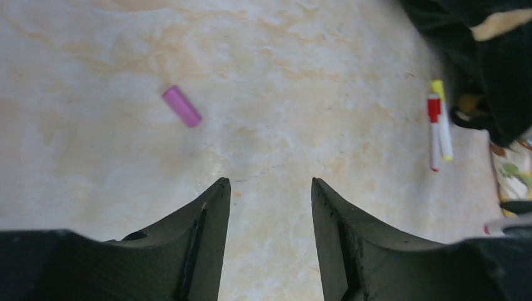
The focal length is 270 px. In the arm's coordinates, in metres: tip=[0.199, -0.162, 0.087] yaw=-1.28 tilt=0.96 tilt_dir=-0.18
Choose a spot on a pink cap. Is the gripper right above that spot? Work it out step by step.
Pink cap: pixel (172, 96)
Going straight down, the gripper lands at: (216, 170)
Error right in the picture ~ -0.034 m
Error up in the picture ~ 0.054 m
Picture right, in the arm's axes = (cos(yaw), sin(yaw)) = (cos(-1.28), sin(-1.28)) = (0.287, -0.958)
Picture up, in the arm's axes = (-sin(yaw), cos(yaw)) = (0.958, 0.287)
Move = error right * picture right + error up * picture up = -0.034 * (0.287, -0.958) + 0.054 * (0.958, 0.287) = (0.042, 0.048) m
New position = tip + move = (0.199, -0.162) + (0.042, 0.048) = (0.241, -0.114) m
Length of the move = sqrt(0.042**2 + 0.048**2) = 0.064 m
Lined up (within 0.02 m)? 0.064 >= 0.02, so no
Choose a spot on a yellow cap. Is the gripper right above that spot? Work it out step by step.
Yellow cap: pixel (436, 84)
Going straight down, the gripper lands at: (216, 170)
Error right in the picture ~ 0.309 m
Error up in the picture ~ 0.098 m
Picture right, in the arm's axes = (cos(yaw), sin(yaw)) = (cos(-1.28), sin(-1.28)) = (0.287, -0.958)
Picture up, in the arm's axes = (-sin(yaw), cos(yaw)) = (0.958, 0.287)
Move = error right * picture right + error up * picture up = 0.309 * (0.287, -0.958) + 0.098 * (0.958, 0.287) = (0.183, -0.268) m
New position = tip + move = (0.199, -0.162) + (0.183, -0.268) = (0.382, -0.430) m
Length of the move = sqrt(0.183**2 + (-0.268)**2) = 0.325 m
Lined up (within 0.02 m)? 0.325 >= 0.02, so no
